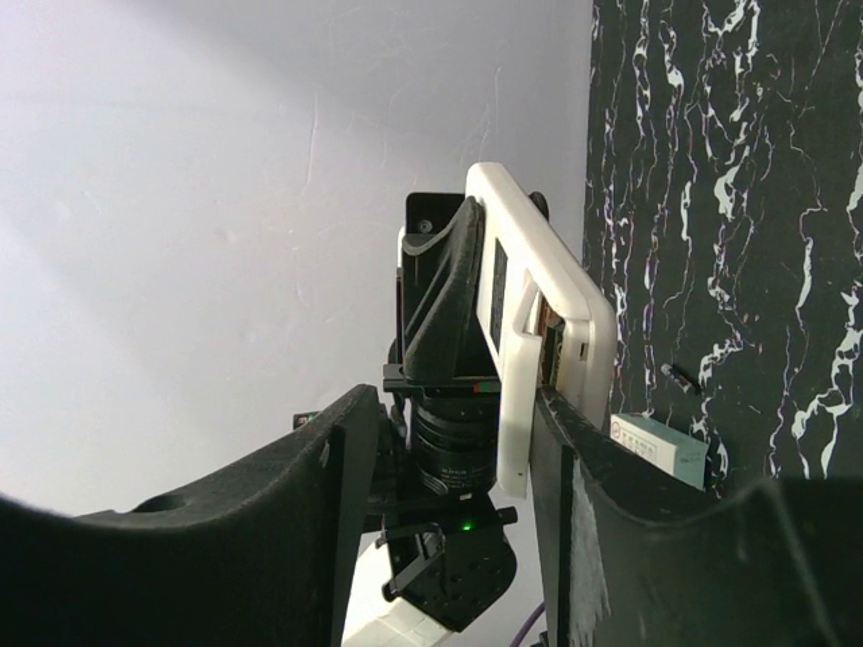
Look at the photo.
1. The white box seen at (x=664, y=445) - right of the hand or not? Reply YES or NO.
YES
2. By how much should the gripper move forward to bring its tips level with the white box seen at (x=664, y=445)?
6.5 in
